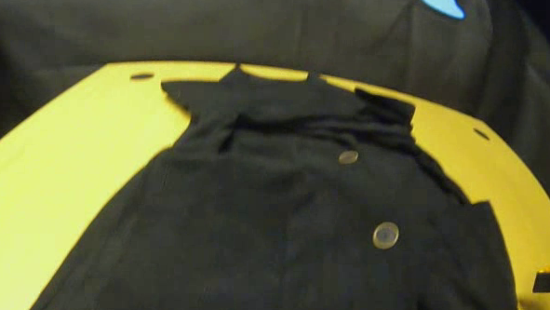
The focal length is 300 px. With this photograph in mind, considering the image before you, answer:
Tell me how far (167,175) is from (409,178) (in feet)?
0.810

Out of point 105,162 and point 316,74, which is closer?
point 105,162

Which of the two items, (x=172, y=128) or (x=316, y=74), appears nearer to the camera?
(x=172, y=128)

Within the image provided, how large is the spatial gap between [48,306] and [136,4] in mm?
752

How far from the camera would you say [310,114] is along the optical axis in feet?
1.168

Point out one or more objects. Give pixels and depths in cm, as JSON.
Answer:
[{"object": "black garment", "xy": [271, 249], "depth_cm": 19.0}, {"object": "yellow table", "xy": [10, 221], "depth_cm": 16.6}]

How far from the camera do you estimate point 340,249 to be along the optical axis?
7.77 inches

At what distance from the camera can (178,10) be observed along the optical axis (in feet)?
2.074

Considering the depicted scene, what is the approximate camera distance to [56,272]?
13.7cm

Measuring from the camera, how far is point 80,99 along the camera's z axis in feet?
1.376

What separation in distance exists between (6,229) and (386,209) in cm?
32.5

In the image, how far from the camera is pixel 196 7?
0.636m

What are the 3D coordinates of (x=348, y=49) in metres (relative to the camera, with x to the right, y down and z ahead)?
(0.221, -0.319, 0.740)

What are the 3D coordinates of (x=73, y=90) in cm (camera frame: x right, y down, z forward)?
(-36.7, -16.3, 46.4)

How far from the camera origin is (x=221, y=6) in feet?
2.106

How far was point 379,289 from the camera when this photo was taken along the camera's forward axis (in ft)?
0.560

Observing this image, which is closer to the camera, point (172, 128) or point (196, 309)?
point (196, 309)

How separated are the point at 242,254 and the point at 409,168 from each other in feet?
0.773
